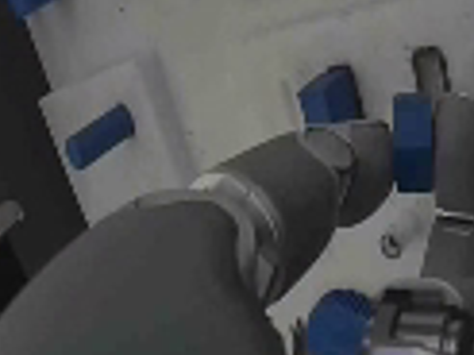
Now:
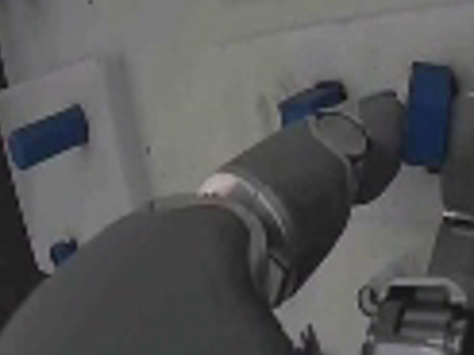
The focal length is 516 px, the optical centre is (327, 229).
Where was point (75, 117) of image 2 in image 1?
[120, 115]
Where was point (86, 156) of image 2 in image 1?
[135, 147]
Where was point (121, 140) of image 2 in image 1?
[164, 129]
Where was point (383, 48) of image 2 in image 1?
[380, 33]
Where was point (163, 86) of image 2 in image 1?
[197, 78]
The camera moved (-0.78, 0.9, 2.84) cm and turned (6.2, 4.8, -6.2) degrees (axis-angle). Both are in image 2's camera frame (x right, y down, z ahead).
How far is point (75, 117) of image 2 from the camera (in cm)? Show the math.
Match in image 1: (120, 115)
Lens distortion: too large to triangulate
Estimated depth ~ 23.0 cm
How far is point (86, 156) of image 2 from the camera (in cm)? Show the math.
Match in image 1: (135, 147)
Lens distortion: too large to triangulate
Estimated depth ~ 24.4 cm
